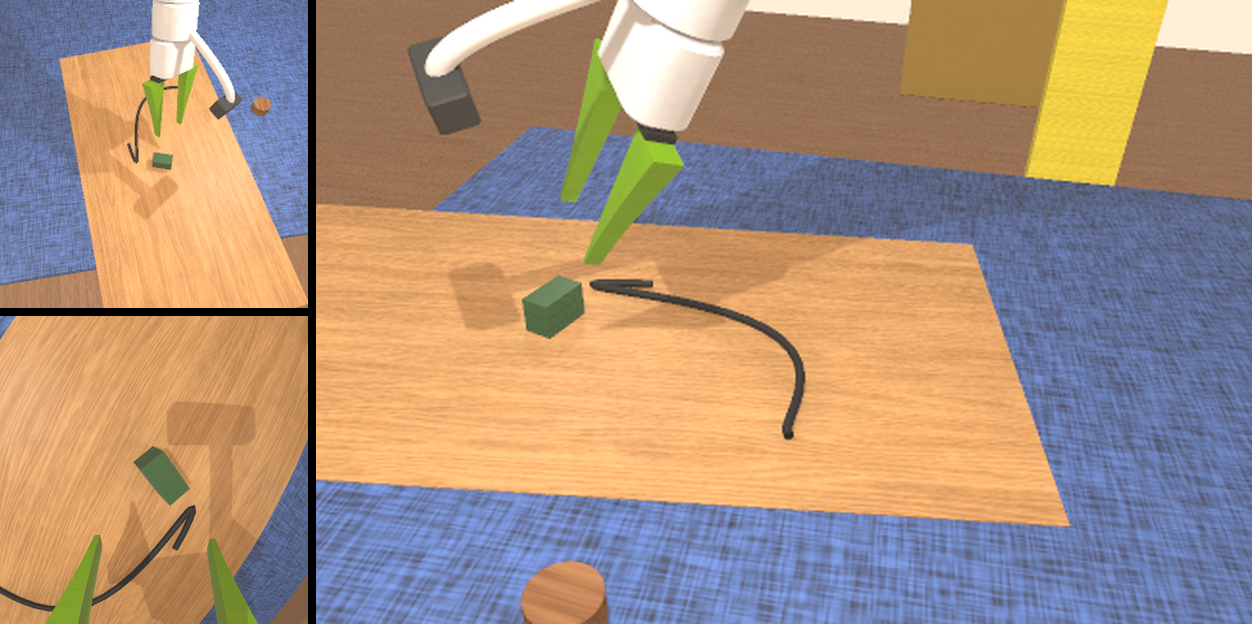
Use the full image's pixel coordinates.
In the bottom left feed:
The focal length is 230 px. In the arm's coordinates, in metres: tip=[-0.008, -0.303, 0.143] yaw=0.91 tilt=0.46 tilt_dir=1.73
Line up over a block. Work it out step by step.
Block: pixel (161, 474)
Going straight down, the gripper lands at: (124, 492)
Gap right in the image ≈ 0.025 m
Gap up in the image ≈ 0.023 m
Image right, in the arm's axes = (cos(yaw), sin(yaw)) = (cos(0.91), sin(0.91)) = (0.614, 0.790)
Image up, in the arm's axes = (-sin(yaw), cos(yaw)) = (-0.790, 0.614)
Move = gap right × image right + gap up × image up = 0.025 × (0.614, 0.790) + 0.023 × (-0.790, 0.614) = (-0.003, 0.034) m
Target = tip + move = (-0.008, -0.303) + (-0.003, 0.034) = (-0.011, -0.269) m
Length of the move = √((-0.003)² + 0.034²) = 0.034 m
Already lined up (within 0.02 m)? 0.034 ≥ 0.02, so no
